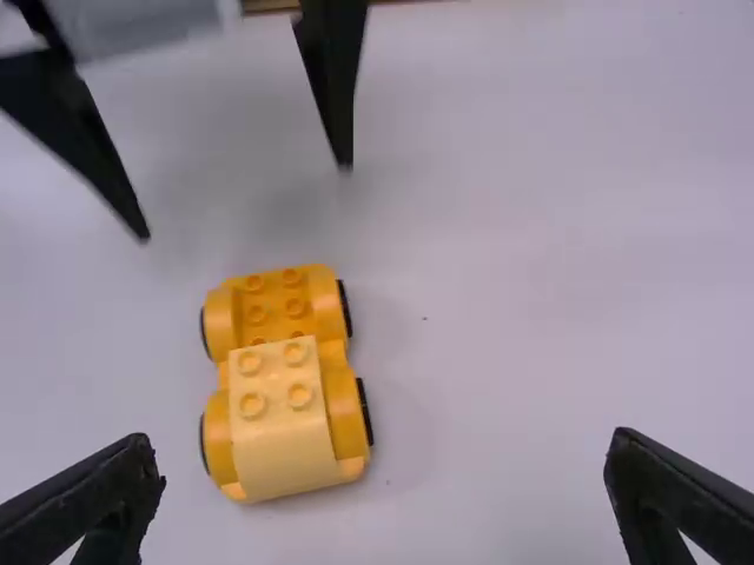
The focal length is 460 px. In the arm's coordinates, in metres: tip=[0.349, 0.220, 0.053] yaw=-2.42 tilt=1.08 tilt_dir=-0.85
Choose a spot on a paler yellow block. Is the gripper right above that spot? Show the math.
Paler yellow block: pixel (282, 425)
Where the gripper would land: (384, 528)
Gap right in the picture: about -0.033 m
Gap up in the picture: about 0.025 m
Picture right, in the arm's axes = (cos(yaw), sin(yaw)) = (cos(-2.42), sin(-2.42)) = (-0.751, -0.661)
Picture up, in the arm's axes = (-sin(yaw), cos(yaw)) = (0.661, -0.751)
Move = gap right * picture right + gap up * picture up = -0.033 * (-0.751, -0.661) + 0.025 * (0.661, -0.751) = (0.041, 0.003) m
Goal = tip + move = (0.349, 0.220) + (0.041, 0.003) = (0.390, 0.223) m
Length of the move = sqrt(0.041^2 + 0.003^2) = 0.041 m
Lined up (within 0.02 m)? 0.041 >= 0.02, so no
